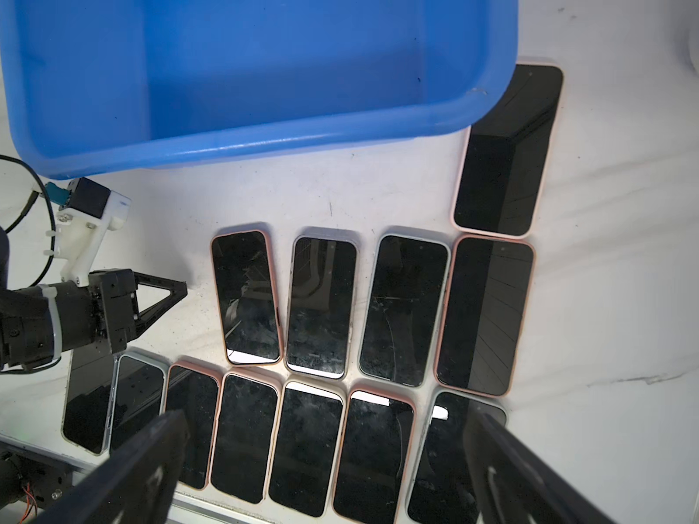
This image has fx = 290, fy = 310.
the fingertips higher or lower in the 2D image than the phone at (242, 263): lower
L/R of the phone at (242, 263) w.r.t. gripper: left
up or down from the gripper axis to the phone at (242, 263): down
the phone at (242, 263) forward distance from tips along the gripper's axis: 0.24 m
